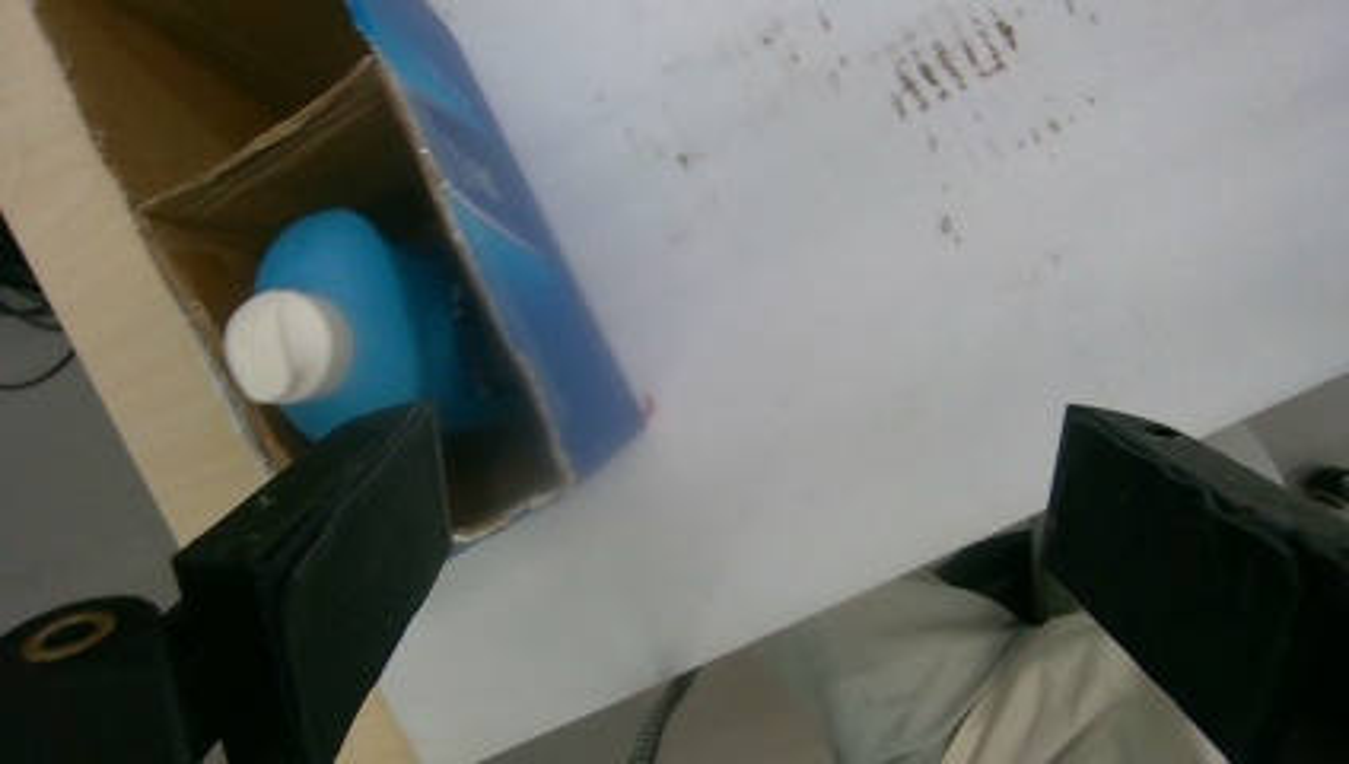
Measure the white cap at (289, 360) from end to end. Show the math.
Real size ≈ 3.1 cm
Edges: (289, 291), (289, 402)
Size in the image = 402 - 291 = 111 px
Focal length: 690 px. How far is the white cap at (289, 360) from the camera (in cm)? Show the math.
Distance = focal length * real size / size in the image = 690 * 3.1 / 111 = 19.3 cm
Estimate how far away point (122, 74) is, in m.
0.25
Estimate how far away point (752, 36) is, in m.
0.37
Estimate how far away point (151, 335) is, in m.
0.42
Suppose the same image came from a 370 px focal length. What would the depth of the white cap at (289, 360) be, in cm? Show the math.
Distance = focal length * real size / size in the image = 370 * 3.1 / 111 = 10.3 cm
